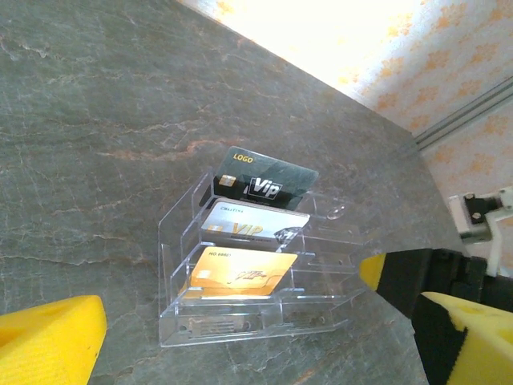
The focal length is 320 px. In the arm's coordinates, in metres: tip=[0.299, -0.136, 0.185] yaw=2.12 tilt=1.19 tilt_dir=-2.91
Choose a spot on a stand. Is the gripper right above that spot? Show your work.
Stand: at (329, 281)
Where the gripper would land: (100, 372)
Gap right in the image: about 0.231 m
Gap up in the image: about 0.111 m
Image right, in the arm's axes = (cos(yaw), sin(yaw)) = (cos(2.12), sin(2.12)) = (-0.522, 0.853)
Image up, in the arm's axes = (-sin(yaw), cos(yaw)) = (-0.853, -0.522)
Move = gap right * image right + gap up * image up = 0.231 * (-0.522, 0.853) + 0.111 * (-0.853, -0.522) = (-0.215, 0.139) m
Target = tip + move = (0.299, -0.136) + (-0.215, 0.139) = (0.084, 0.003) m
Length of the move = sqrt((-0.215)^2 + 0.139^2) = 0.256 m
Lined up (within 0.02 m)? 0.256 >= 0.02, so no
